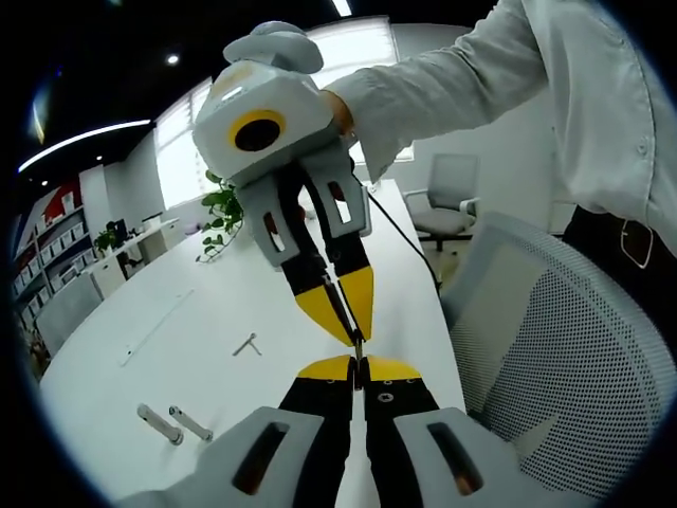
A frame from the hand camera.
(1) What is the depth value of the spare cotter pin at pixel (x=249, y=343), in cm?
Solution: The spare cotter pin at pixel (x=249, y=343) sits about 29.3 cm away.
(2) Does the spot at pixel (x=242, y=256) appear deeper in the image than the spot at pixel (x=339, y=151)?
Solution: Yep.
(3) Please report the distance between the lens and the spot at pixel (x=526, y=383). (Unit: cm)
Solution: About 15.0 cm from the camera.
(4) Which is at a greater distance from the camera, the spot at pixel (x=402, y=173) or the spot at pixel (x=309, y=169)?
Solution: The spot at pixel (x=402, y=173) is deeper.
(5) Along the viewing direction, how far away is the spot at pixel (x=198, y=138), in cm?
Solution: The depth is 7.1 cm.
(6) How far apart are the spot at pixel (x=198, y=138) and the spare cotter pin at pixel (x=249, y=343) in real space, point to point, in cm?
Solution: About 30.2 cm.
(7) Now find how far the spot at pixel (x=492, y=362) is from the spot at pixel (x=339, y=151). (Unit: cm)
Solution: About 26.7 cm.
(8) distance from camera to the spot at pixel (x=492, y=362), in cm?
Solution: Its depth is about 20.5 cm.
